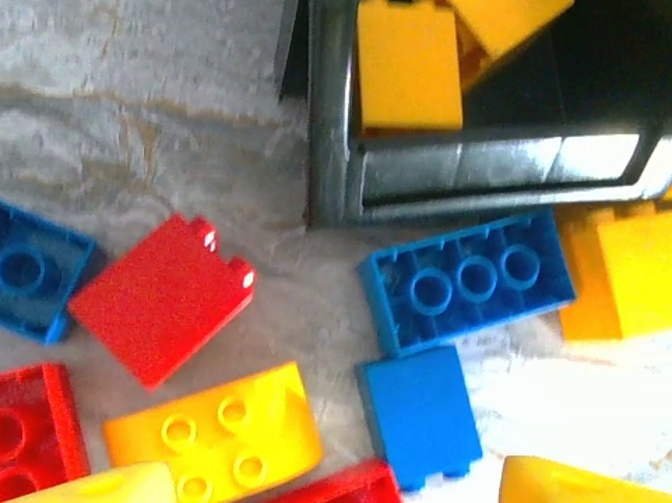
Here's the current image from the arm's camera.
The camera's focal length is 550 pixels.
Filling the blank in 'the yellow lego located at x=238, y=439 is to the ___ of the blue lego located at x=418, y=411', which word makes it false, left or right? right
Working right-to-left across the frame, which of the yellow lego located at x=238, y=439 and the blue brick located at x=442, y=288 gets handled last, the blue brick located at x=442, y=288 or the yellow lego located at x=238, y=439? the yellow lego
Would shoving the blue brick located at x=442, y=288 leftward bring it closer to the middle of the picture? yes
